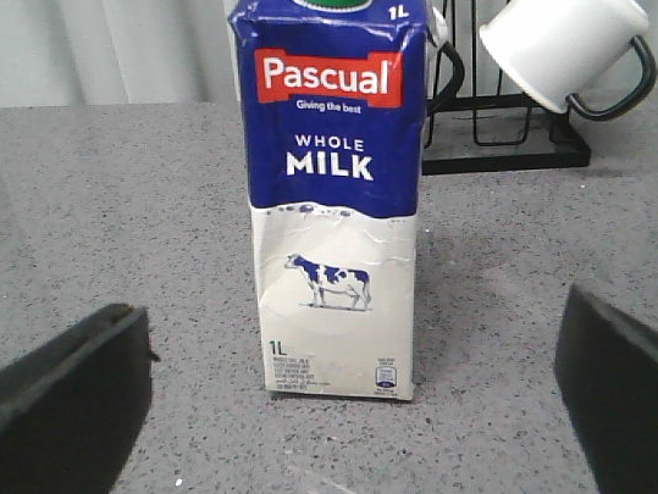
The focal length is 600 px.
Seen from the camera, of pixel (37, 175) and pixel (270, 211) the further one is pixel (37, 175).
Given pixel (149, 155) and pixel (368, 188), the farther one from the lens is pixel (149, 155).
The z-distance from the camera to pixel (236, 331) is 35.8 centimetres.
